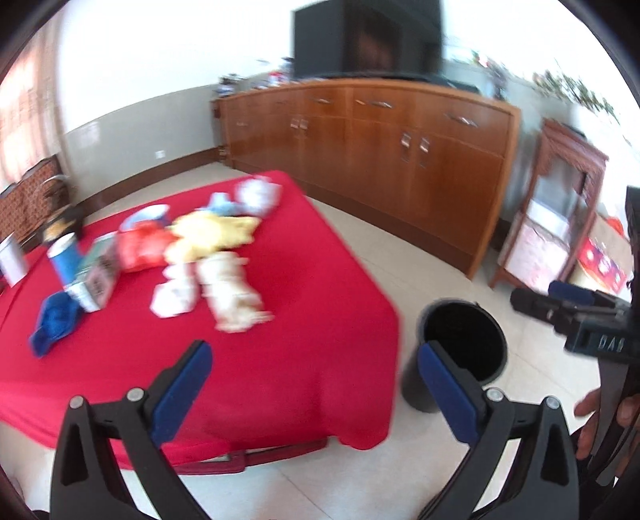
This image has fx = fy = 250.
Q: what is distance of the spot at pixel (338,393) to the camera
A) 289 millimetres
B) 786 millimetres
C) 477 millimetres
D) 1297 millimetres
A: A
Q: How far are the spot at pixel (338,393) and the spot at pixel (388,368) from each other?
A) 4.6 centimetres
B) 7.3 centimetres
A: B
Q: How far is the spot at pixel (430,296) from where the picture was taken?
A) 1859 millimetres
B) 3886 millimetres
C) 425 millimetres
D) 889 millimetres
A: D
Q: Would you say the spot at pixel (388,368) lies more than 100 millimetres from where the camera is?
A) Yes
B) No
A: A
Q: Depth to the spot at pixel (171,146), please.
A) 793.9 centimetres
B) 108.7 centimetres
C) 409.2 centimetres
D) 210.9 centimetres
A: D
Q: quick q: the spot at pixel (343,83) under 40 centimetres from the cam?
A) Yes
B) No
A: B
